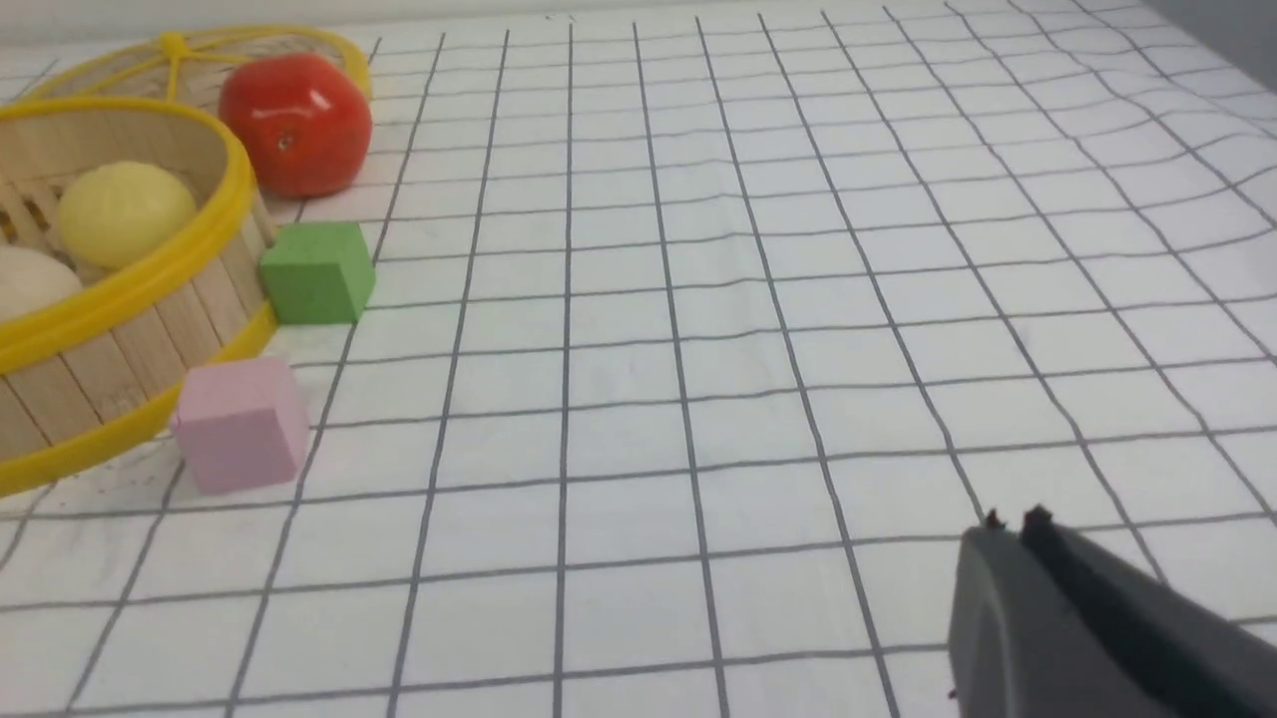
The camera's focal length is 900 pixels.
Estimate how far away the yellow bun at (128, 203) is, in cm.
37.6
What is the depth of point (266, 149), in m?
0.464
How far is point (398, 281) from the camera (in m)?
0.440
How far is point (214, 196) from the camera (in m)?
0.373
